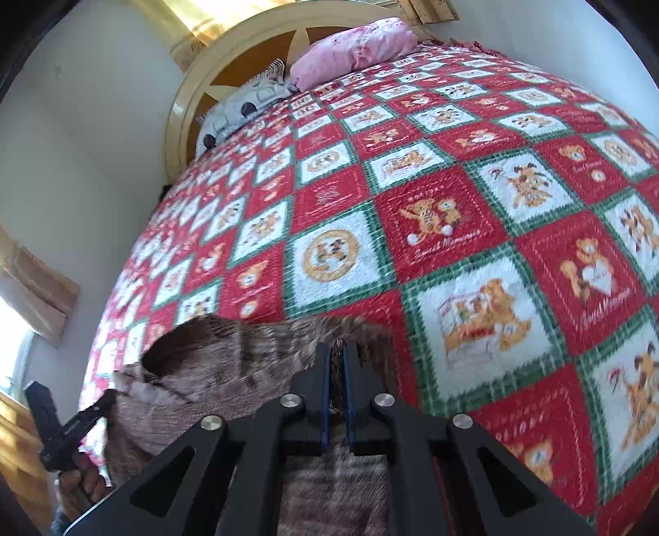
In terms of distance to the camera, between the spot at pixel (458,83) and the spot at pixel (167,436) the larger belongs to the spot at pixel (458,83).
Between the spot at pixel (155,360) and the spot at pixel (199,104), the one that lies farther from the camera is the spot at pixel (199,104).
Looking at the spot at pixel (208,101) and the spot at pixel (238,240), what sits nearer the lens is the spot at pixel (238,240).
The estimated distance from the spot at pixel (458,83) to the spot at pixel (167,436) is 683 mm.
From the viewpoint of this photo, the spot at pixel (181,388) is 206 mm away.
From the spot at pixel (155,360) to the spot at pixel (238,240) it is 188 mm.
